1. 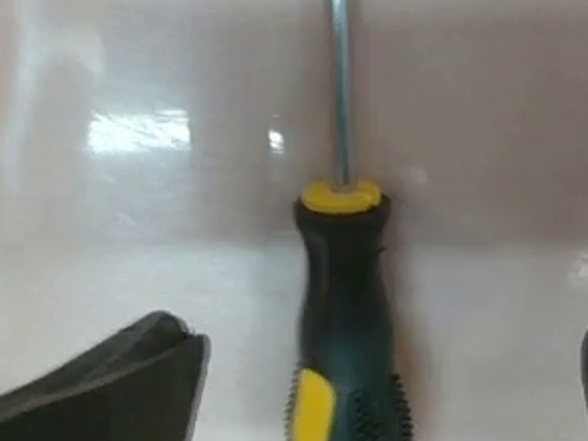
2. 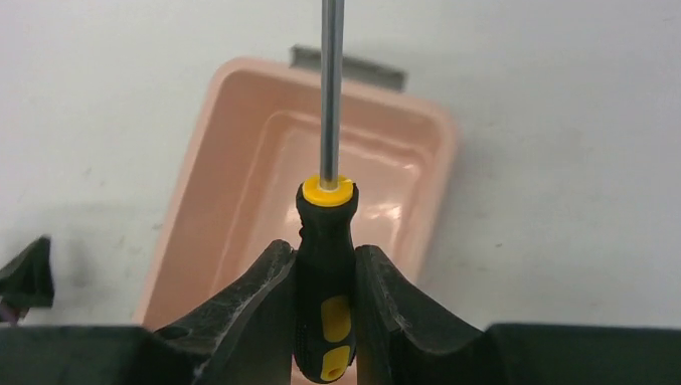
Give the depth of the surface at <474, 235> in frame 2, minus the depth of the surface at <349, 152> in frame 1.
30.4 cm
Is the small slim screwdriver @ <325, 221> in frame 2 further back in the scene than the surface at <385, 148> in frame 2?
no
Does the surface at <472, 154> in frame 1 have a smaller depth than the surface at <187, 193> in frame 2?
yes
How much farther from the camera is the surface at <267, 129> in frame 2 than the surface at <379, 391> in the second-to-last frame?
29.8 cm
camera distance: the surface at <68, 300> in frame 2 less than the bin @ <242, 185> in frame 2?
no
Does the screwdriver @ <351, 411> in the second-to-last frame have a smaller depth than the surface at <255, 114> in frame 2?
yes
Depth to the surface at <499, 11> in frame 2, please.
about 47.4 cm
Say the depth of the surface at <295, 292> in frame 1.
about 17.6 cm
